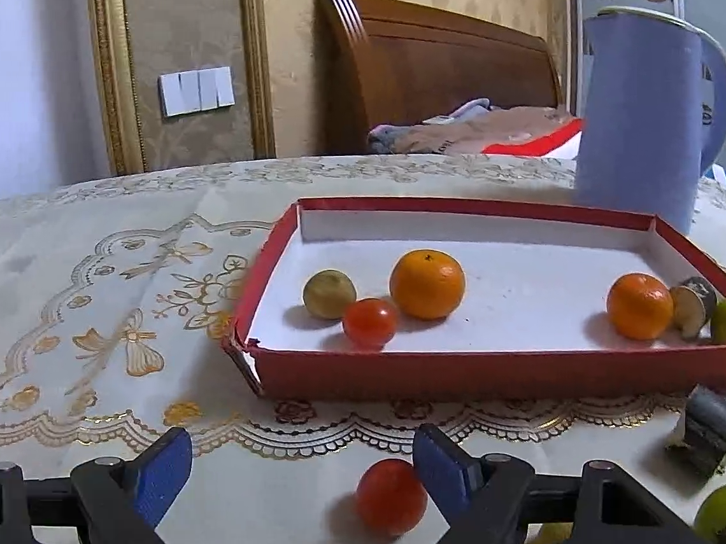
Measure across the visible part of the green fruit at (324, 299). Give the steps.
Real size ≈ 2.8 cm
Edges: (311, 314), (345, 275)
Size in the image = sqrt((345 - 311)^2 + (314 - 275)^2) = 52 px
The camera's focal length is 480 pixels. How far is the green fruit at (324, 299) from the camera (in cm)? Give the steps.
Distance from the camera = focal length * real size / size in the image = 480 * 2.8 / 52 = 25.8 cm
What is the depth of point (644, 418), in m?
0.184
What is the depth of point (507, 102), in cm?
169.7
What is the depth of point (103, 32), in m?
0.698
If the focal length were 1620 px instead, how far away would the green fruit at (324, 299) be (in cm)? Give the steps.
Distance from the camera = focal length * real size / size in the image = 1620 * 2.8 / 52 = 87.2 cm
